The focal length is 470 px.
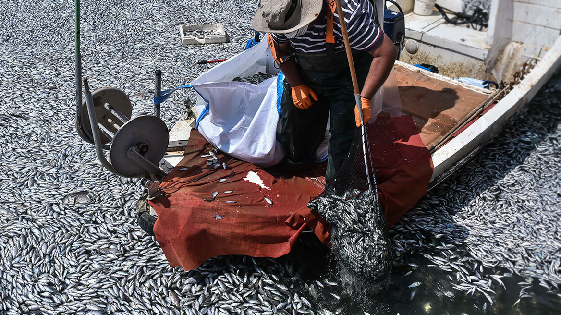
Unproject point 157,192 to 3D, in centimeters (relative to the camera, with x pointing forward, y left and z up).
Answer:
(392, 103, -29)

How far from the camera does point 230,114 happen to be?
4.59m

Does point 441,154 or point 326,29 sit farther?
point 441,154

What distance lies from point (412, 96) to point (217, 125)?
2405 millimetres

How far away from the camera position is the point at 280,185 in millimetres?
4293

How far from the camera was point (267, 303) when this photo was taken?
144 inches

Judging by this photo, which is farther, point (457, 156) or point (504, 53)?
point (504, 53)

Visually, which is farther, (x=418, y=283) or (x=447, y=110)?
(x=447, y=110)

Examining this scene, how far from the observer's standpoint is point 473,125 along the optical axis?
16.1ft

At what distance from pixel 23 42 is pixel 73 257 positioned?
18.0 feet

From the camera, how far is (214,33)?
7910 millimetres

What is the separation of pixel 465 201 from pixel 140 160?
124 inches

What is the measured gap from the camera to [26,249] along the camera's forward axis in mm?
4035

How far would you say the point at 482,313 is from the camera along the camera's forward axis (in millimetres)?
3664

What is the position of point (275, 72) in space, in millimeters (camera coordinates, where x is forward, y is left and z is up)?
(5285, 51, 951)

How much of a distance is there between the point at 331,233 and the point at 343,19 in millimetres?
1653

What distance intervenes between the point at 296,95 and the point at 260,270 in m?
1.49

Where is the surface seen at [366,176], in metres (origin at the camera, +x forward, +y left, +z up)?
(3.61, -0.66, -0.15)

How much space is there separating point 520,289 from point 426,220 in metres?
0.97

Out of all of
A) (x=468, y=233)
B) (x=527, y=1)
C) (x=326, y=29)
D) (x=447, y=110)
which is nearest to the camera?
(x=326, y=29)

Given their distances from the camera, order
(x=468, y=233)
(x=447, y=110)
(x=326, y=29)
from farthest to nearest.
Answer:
(x=447, y=110), (x=468, y=233), (x=326, y=29)

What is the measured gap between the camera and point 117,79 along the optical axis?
685 centimetres

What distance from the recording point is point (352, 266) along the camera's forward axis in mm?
3533
